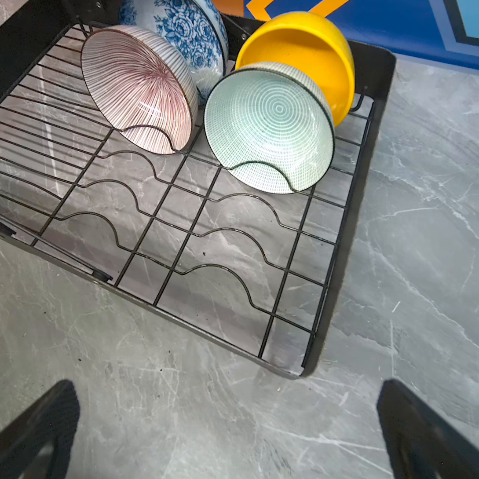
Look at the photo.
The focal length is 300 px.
Q1. To set a cup down as far from the pinkish striped bowl near (136,89) as possible, which side of the image should it go on, left or right?
A1. Right.

Q2. Which side border of the image, left or right, has less space between it and the pinkish striped bowl near (136,89)?
A2. Left.

